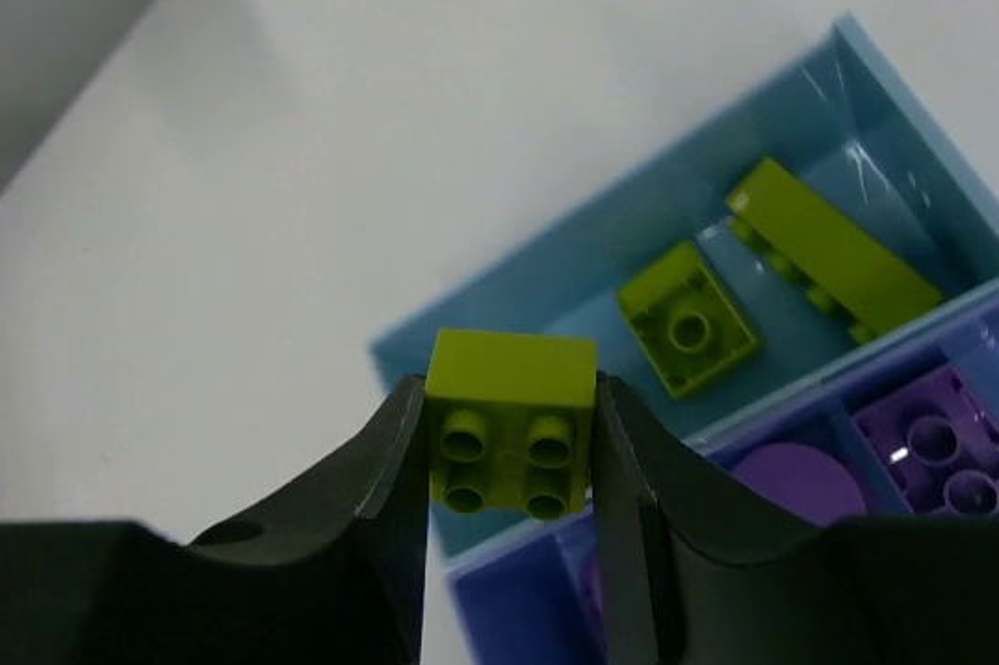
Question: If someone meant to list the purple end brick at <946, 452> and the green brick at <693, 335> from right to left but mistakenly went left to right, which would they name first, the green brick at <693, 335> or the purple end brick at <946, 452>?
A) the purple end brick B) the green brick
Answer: B)

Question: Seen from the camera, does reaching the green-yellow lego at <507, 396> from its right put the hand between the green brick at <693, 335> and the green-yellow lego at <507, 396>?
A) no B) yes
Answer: B)

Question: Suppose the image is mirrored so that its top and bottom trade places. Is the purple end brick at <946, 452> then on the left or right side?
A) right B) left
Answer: A)

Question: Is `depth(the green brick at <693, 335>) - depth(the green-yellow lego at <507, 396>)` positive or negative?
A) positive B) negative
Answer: A)

